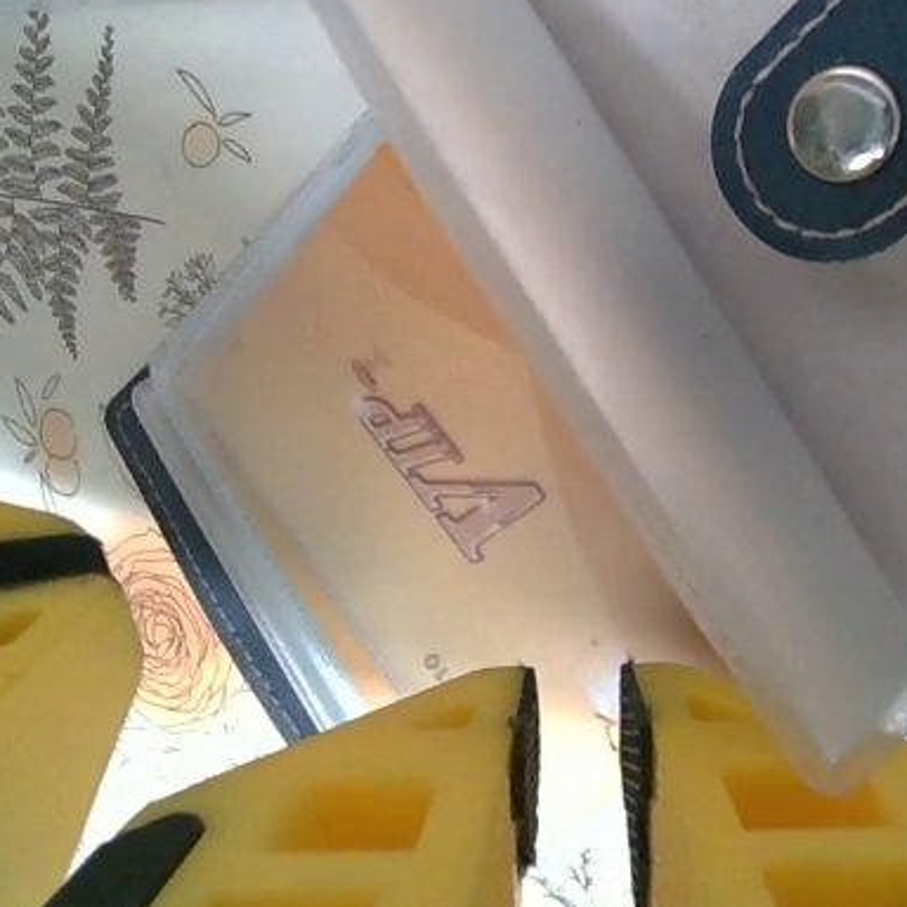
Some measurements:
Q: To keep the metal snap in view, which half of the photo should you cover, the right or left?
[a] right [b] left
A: [b] left
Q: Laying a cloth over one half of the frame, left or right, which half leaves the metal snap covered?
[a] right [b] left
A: [a] right
